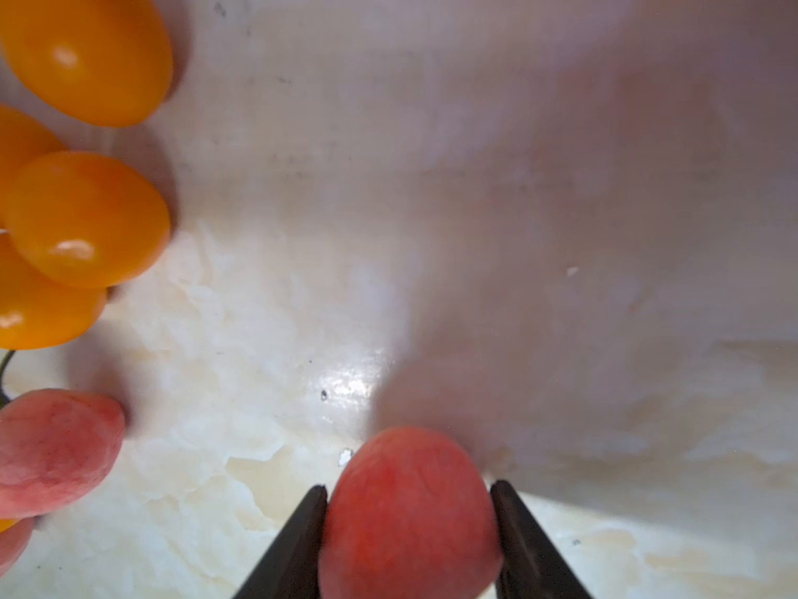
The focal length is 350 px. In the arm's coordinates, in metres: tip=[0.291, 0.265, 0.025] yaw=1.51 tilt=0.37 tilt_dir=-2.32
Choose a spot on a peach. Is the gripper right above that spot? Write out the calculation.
Peach: at (411, 545)
Going straight down, the gripper lands at: (406, 502)
Error right in the picture ~ 0.007 m
Error up in the picture ~ 0.008 m (measured in the arm's xy plane; from this camera angle, the point appears below the landing spot)
Picture right, in the arm's axes = (cos(yaw), sin(yaw)) = (cos(1.51), sin(1.51)) = (0.061, 0.998)
Picture up, in the arm's axes = (-sin(yaw), cos(yaw)) = (-0.998, 0.061)
Move = error right * picture right + error up * picture up = 0.007 * (0.061, 0.998) + 0.008 * (-0.998, 0.061) = (-0.008, 0.007) m
New position = tip + move = (0.291, 0.265) + (-0.008, 0.007) = (0.283, 0.272) m
Distance to move = sqrt((-0.008)**2 + 0.007**2) = 0.011 m
Lined up (within 0.02 m)? 0.011 < 0.02, so yes
